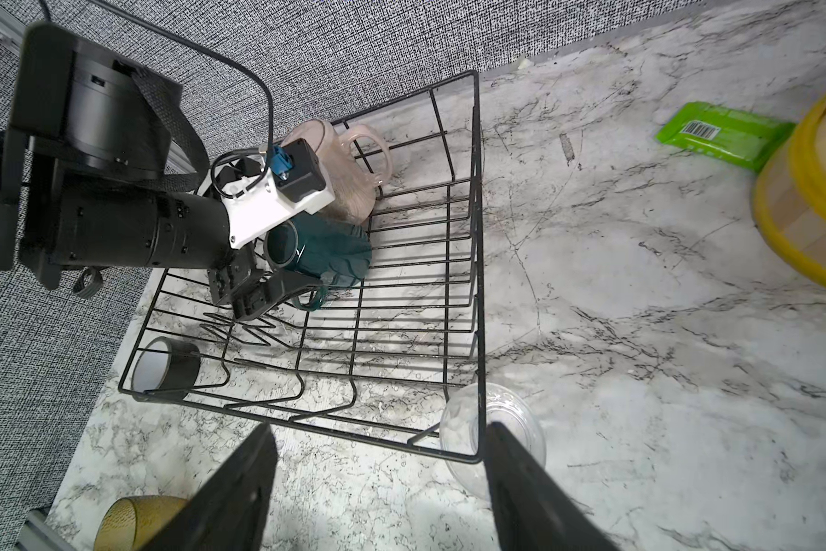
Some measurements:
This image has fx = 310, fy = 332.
Prompt: so is the green packet seen at 722,134 left of the tool tip or what
[A] Yes [B] No
Response: B

Prompt: How far is the tall pale pink mug seen at 352,196 from where the fingertips are?
[A] 13in [B] 18in
Response: A

Prompt: How far is it from the fingertips to the dark teal mug seen at 330,258?
[A] 5in [B] 10in [C] 14in [D] 7in
Response: B

